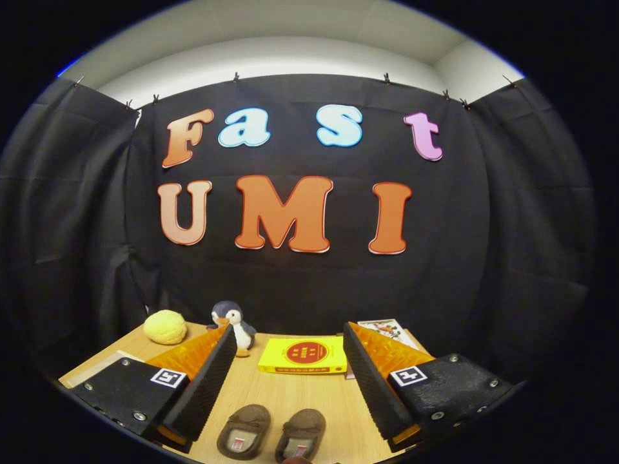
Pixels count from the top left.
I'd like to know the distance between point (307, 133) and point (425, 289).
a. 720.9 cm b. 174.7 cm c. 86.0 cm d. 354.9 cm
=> c.
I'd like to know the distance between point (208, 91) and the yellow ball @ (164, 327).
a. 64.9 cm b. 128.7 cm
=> b.
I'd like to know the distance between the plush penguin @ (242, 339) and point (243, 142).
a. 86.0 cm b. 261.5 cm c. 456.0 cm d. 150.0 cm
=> a.
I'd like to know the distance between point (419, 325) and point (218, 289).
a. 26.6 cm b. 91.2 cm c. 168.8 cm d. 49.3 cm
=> b.
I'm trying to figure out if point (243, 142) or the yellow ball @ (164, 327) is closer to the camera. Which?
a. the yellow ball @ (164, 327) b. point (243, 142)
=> a.
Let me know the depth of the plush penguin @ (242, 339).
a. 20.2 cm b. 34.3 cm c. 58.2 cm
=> c.
